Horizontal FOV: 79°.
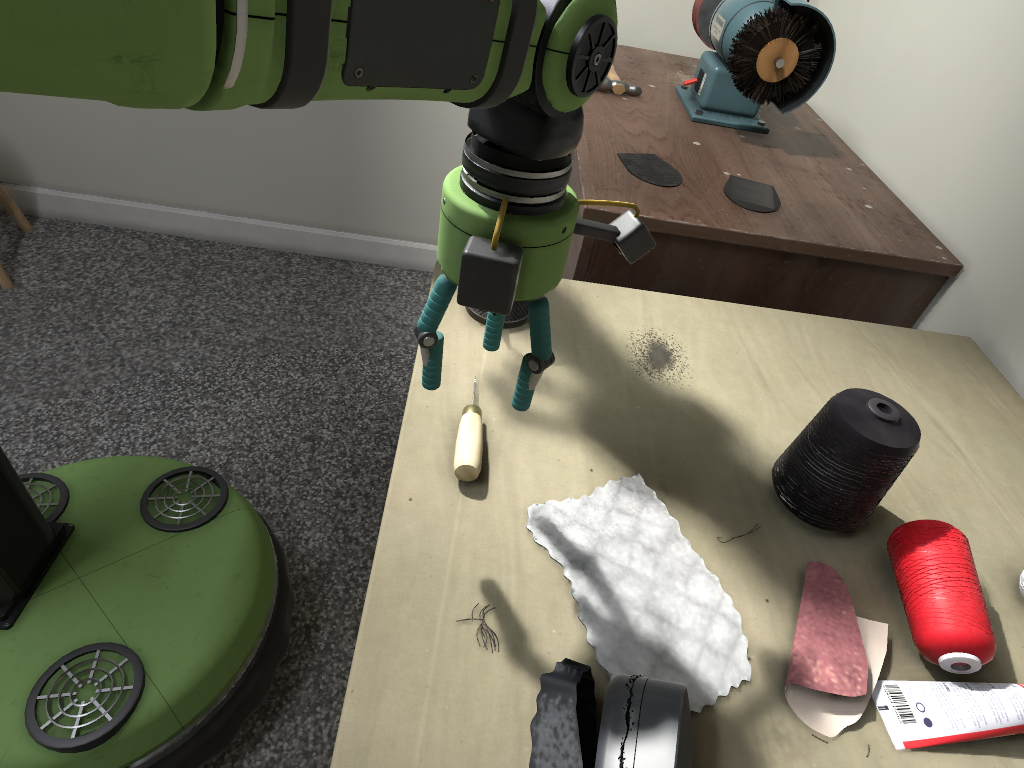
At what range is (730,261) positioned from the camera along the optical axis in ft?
3.074

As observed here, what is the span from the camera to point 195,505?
3.469ft

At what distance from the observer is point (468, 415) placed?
58.0 centimetres

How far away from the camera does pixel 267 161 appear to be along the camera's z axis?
1884 millimetres

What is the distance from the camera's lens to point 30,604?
0.903 metres

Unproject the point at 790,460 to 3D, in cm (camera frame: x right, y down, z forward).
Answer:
(25.7, 7.1, 57.0)

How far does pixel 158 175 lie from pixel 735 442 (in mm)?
1978

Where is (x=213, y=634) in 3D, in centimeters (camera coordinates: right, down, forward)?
(-44.2, 37.1, 91.5)

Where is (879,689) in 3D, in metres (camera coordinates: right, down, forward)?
(0.275, 0.229, 0.463)

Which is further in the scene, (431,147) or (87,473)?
(431,147)

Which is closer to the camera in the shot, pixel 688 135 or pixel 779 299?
pixel 779 299

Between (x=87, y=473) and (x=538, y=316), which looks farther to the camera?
(x=87, y=473)

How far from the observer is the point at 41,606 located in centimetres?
90.4

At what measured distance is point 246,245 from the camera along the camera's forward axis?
2066 millimetres

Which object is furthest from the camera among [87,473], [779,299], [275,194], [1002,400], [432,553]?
[275,194]

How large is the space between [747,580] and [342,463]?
1.128 metres

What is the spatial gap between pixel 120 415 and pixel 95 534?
57.2cm

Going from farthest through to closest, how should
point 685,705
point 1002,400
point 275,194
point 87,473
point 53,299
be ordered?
1. point 275,194
2. point 53,299
3. point 87,473
4. point 1002,400
5. point 685,705

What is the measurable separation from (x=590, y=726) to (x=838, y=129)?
133.6 cm

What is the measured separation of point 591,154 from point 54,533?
1044mm

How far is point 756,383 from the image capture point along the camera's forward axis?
0.716 m

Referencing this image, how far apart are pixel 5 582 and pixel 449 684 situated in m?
0.807

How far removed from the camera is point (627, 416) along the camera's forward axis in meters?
0.642
